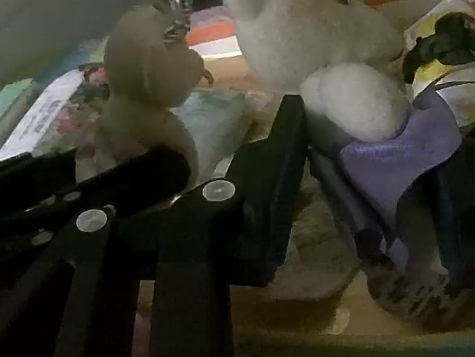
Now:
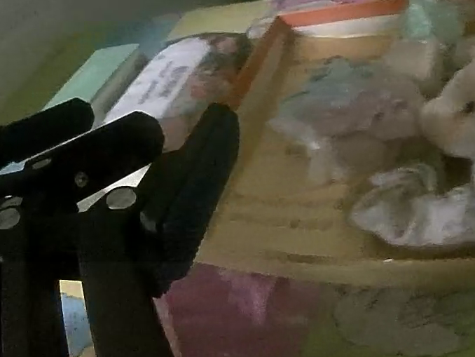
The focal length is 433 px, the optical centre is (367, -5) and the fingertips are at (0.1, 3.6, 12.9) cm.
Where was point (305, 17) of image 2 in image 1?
[196, 35]
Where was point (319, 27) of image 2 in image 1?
[199, 47]
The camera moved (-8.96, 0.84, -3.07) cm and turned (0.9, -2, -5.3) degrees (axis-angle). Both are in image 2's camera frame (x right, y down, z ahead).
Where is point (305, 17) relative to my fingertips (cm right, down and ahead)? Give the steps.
Match in image 1: (196, 35)
Lens distortion: too large to triangulate
Depth ≈ 37.8 cm
Right of the camera = (x - centre x) * depth / focal length = (305 - 367) * 37.8 / 433 = -5.4 cm
Down from the camera = (y - centre y) * depth / focal length = (17 - (-5)) * 37.8 / 433 = 1.9 cm
From the fingertips = (right, down, depth) - fingertips = (-5.4, 1.9, 37.8) - (0.1, 3.6, 12.9) = (-5.5, -1.7, 24.9) cm
If I closed now, would that point be between the fingertips? no
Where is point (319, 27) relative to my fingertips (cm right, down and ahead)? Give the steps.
Match in image 1: (199, 47)
Lens distortion: too large to triangulate
Depth ≈ 37.9 cm
Right of the camera = (x - centre x) * depth / focal length = (319 - 367) * 37.9 / 433 = -4.2 cm
Down from the camera = (y - centre y) * depth / focal length = (27 - (-5)) * 37.9 / 433 = 2.8 cm
From the fingertips = (right, down, depth) - fingertips = (-4.2, 2.8, 37.9) - (0.1, 3.6, 12.9) = (-4.3, -0.8, 25.0) cm
If I closed now, would that point be between the fingertips? no
